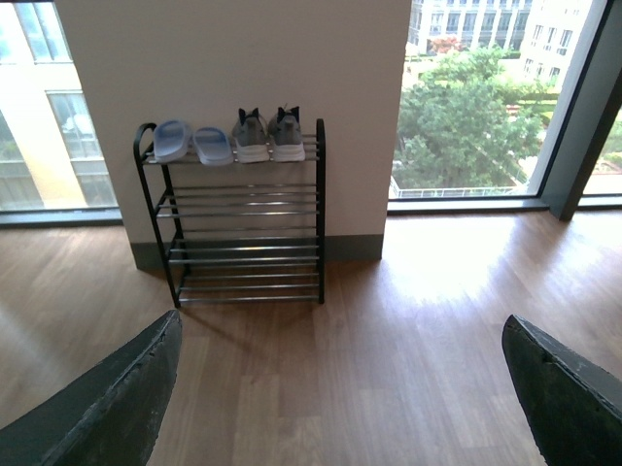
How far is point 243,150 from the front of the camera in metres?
1.017

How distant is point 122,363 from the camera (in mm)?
77

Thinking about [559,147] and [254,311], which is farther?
[559,147]

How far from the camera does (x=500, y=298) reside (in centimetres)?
125.1

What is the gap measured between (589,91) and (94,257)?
78.21 inches

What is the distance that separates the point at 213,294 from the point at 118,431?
1219mm

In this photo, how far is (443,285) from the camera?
4.275ft

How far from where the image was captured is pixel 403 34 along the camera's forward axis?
1.008m

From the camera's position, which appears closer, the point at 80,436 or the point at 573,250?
the point at 80,436

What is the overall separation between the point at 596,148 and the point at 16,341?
2.119 m

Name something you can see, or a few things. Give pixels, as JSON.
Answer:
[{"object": "pale wall", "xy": [234, 58]}]

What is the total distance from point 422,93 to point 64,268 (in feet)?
4.942

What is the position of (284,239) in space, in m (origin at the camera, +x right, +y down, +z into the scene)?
(-0.096, 0.006, 1.381)

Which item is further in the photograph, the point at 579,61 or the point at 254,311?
the point at 579,61

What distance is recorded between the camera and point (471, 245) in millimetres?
1521

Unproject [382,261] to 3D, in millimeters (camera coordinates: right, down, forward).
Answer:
(260, 88, 1419)

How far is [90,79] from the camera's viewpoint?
3.375 feet

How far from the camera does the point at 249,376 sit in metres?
0.993
